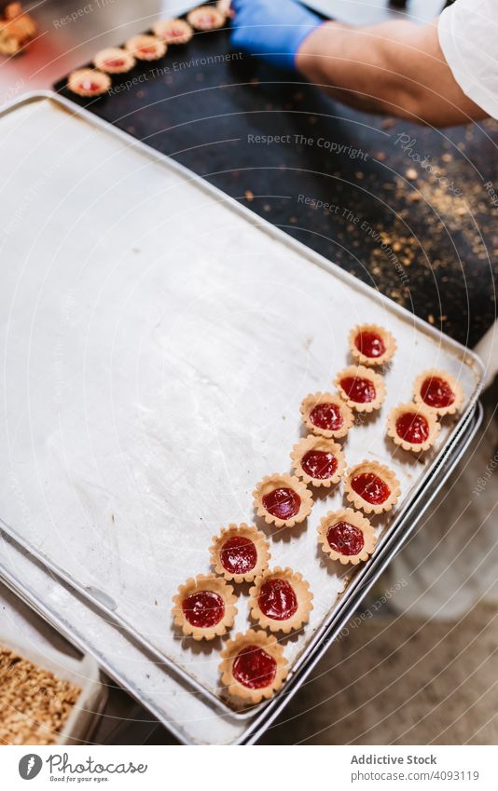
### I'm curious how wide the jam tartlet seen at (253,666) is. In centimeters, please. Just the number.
5.5

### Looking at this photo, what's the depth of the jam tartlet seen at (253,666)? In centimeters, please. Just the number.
63.6

